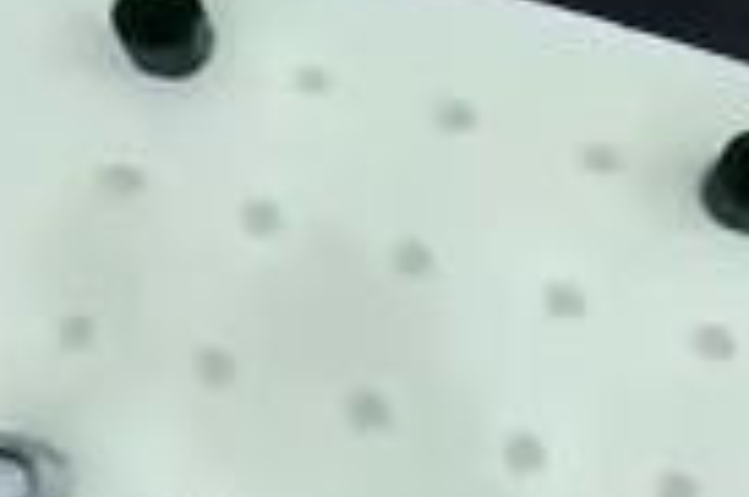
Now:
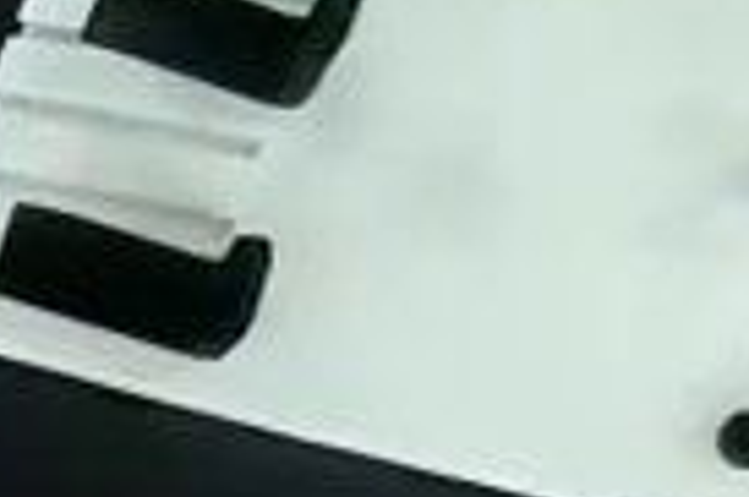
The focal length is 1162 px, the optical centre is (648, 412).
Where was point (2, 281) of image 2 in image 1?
out of view
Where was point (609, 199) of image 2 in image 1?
out of view
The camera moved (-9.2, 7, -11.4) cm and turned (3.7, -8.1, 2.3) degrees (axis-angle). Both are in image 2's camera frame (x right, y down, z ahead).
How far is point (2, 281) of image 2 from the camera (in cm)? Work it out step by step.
Match in image 1: out of view, so can't triangulate
Depth by eye ≈ 21.5 cm
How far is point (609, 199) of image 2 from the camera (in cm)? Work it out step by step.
Match in image 1: out of view, so can't triangulate
Depth by eye ≈ 25.0 cm
